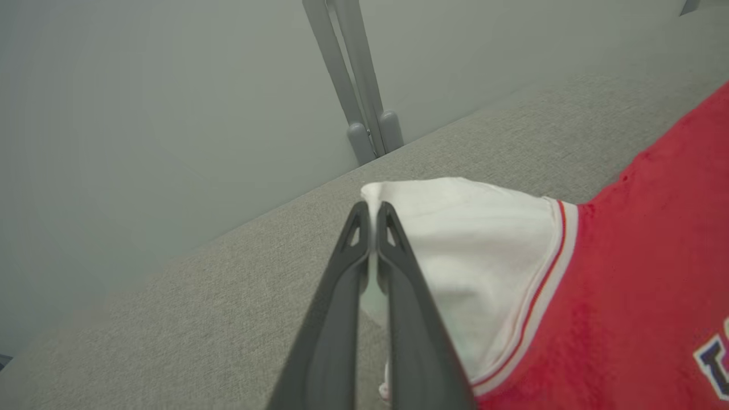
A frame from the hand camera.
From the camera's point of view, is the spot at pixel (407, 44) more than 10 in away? yep
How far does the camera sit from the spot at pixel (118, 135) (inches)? 16.9 in
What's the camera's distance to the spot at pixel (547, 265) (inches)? 6.0 in
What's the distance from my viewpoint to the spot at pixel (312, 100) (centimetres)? 51.2 cm
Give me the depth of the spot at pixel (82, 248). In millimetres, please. 523 mm
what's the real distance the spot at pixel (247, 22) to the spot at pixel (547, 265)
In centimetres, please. 46.9 cm
